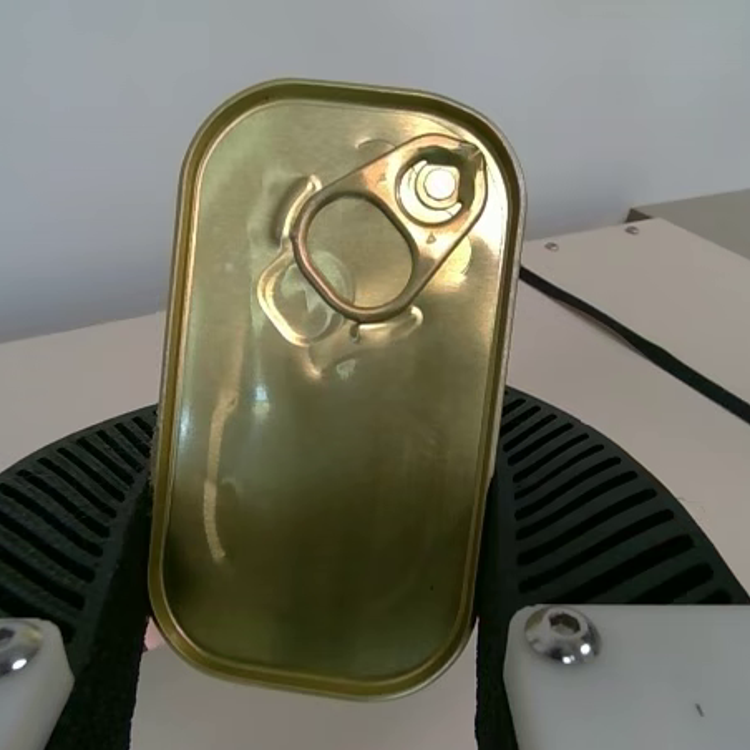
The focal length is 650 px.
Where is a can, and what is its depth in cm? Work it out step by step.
Location: (352, 214)
Opposite edges: (294, 689), (364, 87)
Size in pixels = √((364 − 294)² + (689 − 87)²) = 606 px
Physical size ≈ 9.2 cm
Depth = focal length × physical size ÷ size in pixels = 650 × 9.2 ÷ 606 = 9.9 cm
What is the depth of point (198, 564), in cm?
10.0
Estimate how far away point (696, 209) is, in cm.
86.9
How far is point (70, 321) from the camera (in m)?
0.48
